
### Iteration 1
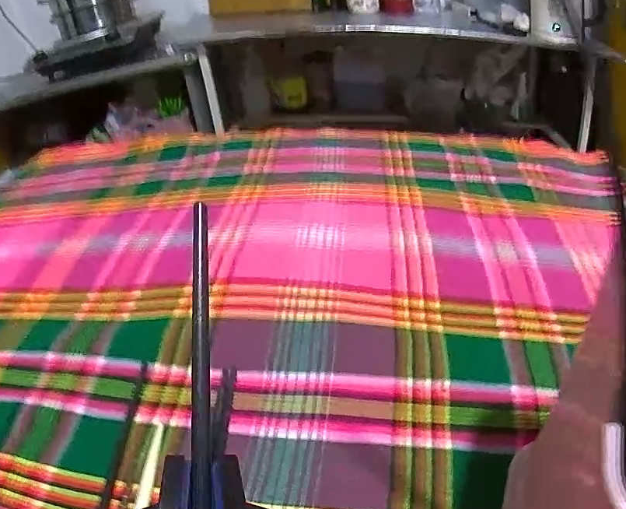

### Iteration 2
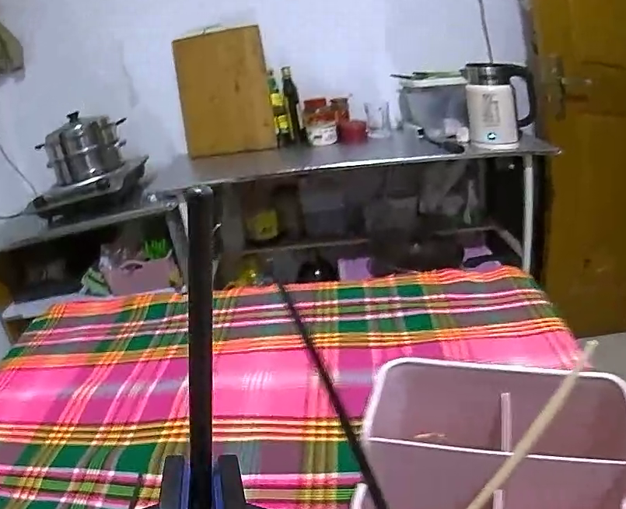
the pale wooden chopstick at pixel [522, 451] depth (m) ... 0.204
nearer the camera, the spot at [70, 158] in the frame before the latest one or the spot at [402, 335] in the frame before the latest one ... spot at [402, 335] in the frame before the latest one
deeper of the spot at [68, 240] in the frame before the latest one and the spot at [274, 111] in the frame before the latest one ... spot at [274, 111] in the frame before the latest one
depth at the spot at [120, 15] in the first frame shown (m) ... 1.149
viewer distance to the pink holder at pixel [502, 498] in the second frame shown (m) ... 0.209
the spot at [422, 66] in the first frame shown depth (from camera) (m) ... 1.417
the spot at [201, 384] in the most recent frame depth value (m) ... 0.094
